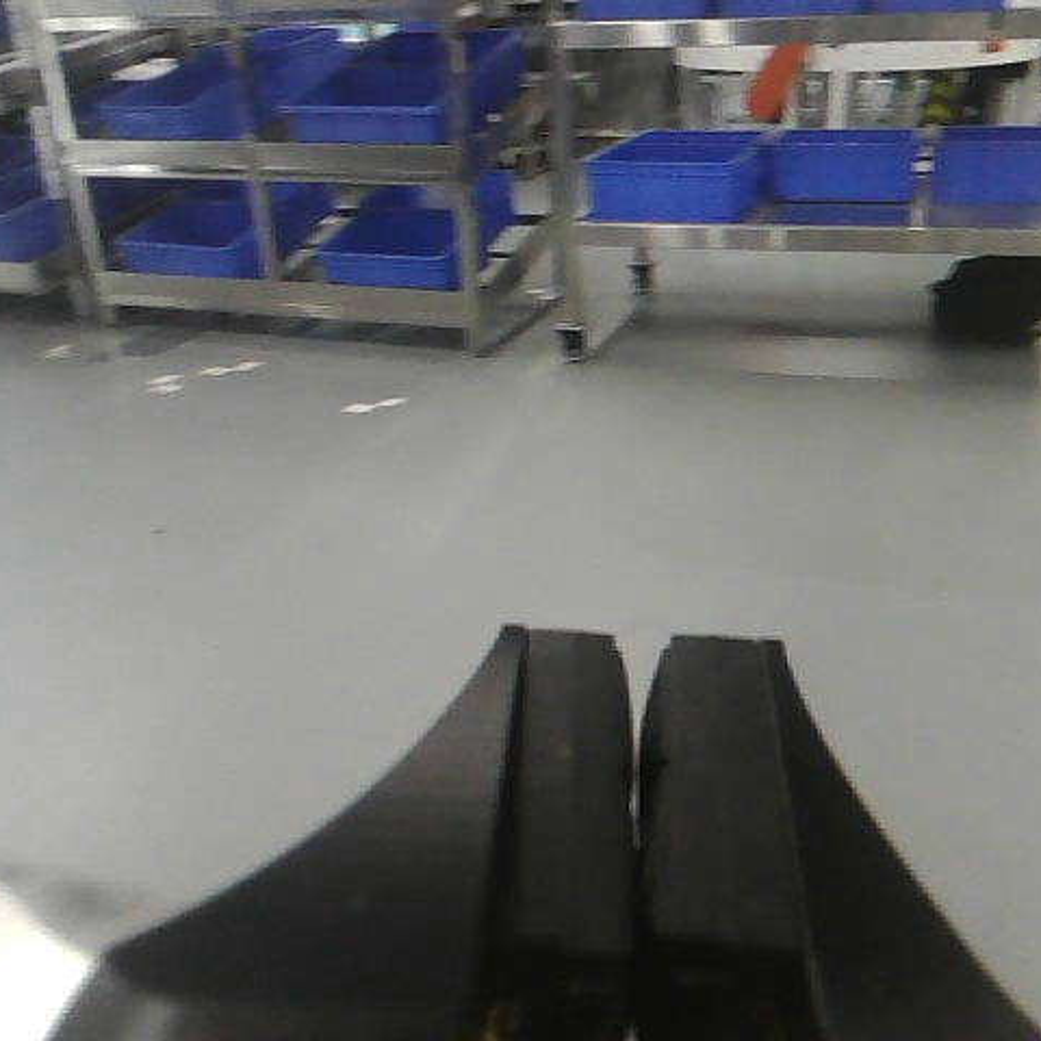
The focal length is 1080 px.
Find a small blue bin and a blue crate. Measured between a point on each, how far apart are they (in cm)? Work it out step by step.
Small blue bin: at (816, 163), depth ≈ 299.0 cm
Blue crate: at (985, 163), depth ≈ 285.6 cm
Difference across the image ≈ 41.6 cm
Depth difference = 299.0 − 285.6 = 13.4 cm
Total distance = √(difference across the image² + depth difference²) = √(41.6² + 13.4²) = 43.7 cm
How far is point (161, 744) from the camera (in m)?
1.55
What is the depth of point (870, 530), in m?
2.06
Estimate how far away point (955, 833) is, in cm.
135.8
